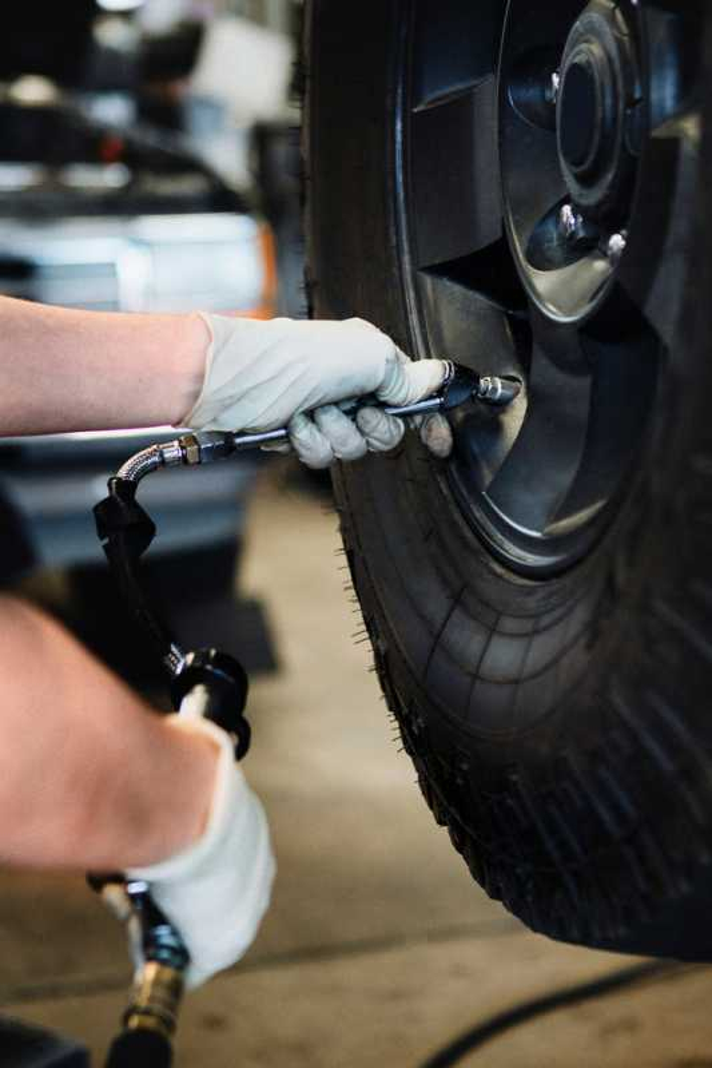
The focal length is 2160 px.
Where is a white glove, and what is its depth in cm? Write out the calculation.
Location: (217, 870)
Edge pixels: (201, 983), (227, 737)
Apparent size = √((227 - 201)² + (983 - 737)²) = 247 px
Physical size ≈ 14.0 cm
Depth = focal length × physical size / apparent size = 2160 × 14.0 / 247 = 122.4 cm
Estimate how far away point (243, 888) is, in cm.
123.5
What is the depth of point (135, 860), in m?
1.17
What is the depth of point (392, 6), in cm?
152.8
